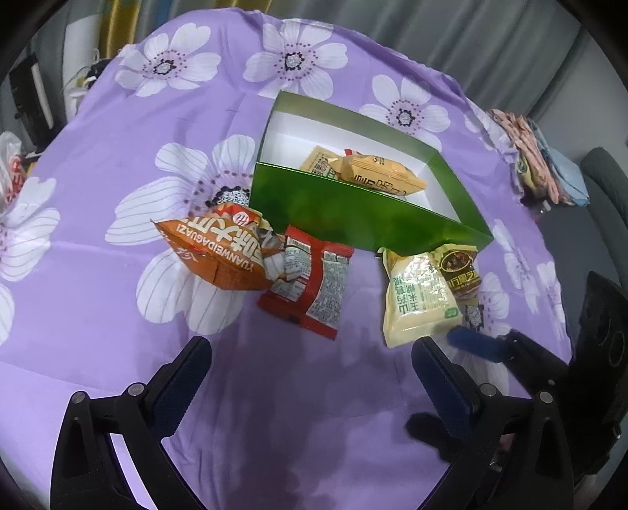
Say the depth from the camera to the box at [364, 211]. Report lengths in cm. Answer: approximately 19.3 cm
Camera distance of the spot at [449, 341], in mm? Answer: approximately 166 mm
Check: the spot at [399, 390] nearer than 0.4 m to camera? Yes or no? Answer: yes
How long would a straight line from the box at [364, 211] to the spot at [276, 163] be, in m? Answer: approximately 0.142 m
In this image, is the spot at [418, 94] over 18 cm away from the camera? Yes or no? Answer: yes
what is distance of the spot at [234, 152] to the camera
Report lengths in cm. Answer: approximately 25.9 cm
